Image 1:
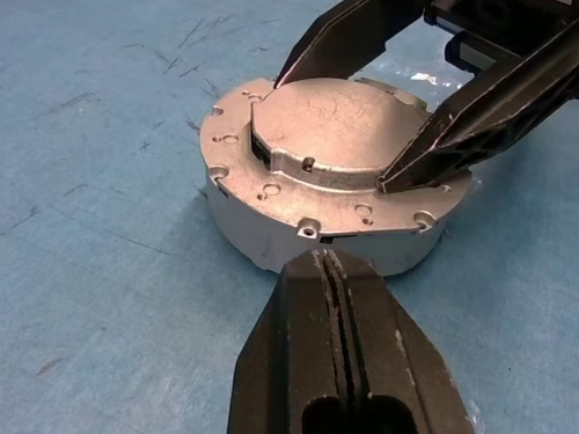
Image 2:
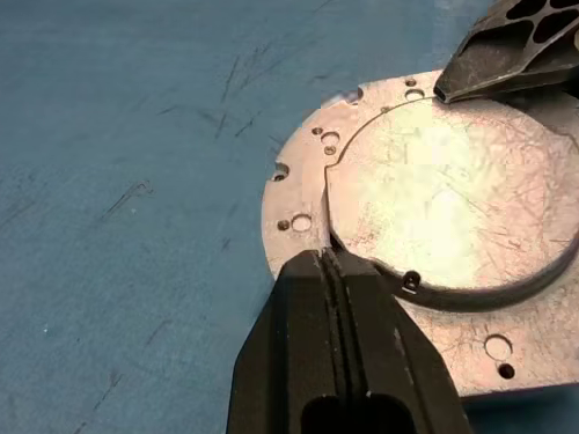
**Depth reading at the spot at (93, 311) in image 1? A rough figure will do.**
~6 inches.

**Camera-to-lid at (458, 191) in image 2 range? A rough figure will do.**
~4 inches.

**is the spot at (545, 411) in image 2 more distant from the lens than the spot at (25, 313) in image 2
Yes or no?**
No.

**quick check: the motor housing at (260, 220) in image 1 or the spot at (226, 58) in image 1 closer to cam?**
The motor housing at (260, 220) in image 1.

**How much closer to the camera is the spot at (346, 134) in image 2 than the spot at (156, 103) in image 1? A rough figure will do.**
4 inches.

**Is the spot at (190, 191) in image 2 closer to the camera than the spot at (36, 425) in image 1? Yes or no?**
No.

